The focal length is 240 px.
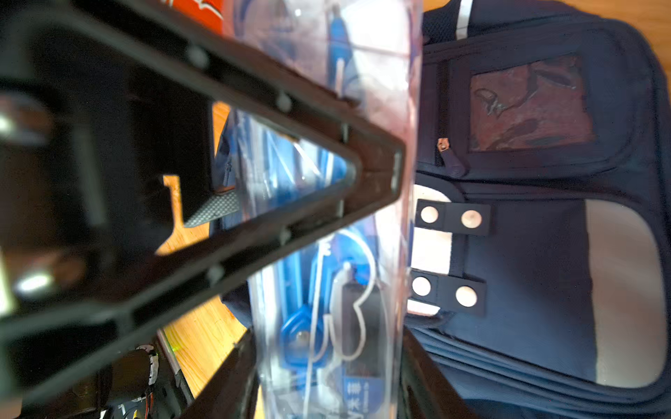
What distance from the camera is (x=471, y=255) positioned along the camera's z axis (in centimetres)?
19.0

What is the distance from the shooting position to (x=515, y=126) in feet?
0.673

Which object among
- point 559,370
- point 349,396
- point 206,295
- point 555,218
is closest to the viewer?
point 206,295

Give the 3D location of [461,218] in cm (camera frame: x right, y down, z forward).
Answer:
(11.3, 1.3, 19.8)

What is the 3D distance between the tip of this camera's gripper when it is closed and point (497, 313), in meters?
0.149

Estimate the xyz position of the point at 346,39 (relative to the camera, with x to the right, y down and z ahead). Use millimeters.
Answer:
(5, -39, 61)

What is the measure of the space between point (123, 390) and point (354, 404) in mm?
414

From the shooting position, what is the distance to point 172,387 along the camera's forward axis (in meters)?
0.348

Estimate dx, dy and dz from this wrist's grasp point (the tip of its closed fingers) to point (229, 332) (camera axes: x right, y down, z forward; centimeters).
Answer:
(-13.8, 12.2, 23.7)

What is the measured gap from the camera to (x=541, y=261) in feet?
0.555

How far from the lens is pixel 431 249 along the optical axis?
203 mm

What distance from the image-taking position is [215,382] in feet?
0.214

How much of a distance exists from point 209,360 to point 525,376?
1.190 feet

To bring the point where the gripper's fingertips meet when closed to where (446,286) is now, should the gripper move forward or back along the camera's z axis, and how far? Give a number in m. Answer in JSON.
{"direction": "forward", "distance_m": 0.096}

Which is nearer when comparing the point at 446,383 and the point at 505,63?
the point at 446,383

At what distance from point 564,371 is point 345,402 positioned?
0.170m

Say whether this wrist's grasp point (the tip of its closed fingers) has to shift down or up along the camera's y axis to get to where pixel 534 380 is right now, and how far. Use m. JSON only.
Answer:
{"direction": "down", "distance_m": 0.060}

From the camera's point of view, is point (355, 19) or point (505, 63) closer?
point (355, 19)

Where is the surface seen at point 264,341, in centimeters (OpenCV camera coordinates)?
(-1.9, 4.0, 7.2)

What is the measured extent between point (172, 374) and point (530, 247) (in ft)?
1.559

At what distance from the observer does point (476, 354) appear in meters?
0.170

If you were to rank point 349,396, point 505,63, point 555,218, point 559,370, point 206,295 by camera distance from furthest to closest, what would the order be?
1. point 505,63
2. point 555,218
3. point 559,370
4. point 349,396
5. point 206,295

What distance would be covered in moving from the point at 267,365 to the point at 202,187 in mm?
72

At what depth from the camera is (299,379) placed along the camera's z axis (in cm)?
7.3

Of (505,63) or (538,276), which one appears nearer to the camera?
(538,276)

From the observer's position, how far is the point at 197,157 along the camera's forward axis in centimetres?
10.1

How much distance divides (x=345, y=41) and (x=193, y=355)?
433 mm
